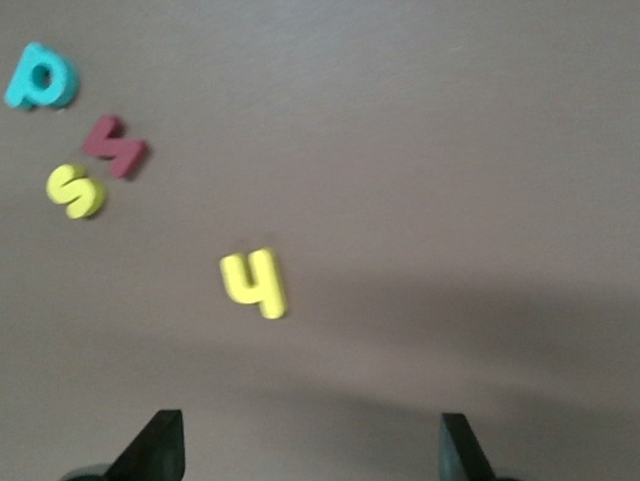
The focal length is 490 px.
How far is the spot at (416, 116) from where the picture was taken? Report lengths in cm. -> Roughly 21.2 cm.
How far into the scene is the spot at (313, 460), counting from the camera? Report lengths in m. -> Its depth is about 0.249 m.
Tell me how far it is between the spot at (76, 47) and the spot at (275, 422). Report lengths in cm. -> Roughly 20.7 cm in a straight line.
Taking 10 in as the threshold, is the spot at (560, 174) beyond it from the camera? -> Nope
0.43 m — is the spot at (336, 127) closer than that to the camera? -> Yep
